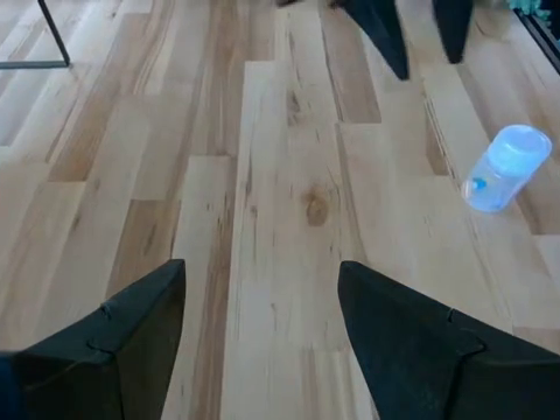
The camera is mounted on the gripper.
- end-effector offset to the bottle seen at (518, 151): right: 6.8 inches, up: 0.4 inches and forward: 5.7 inches
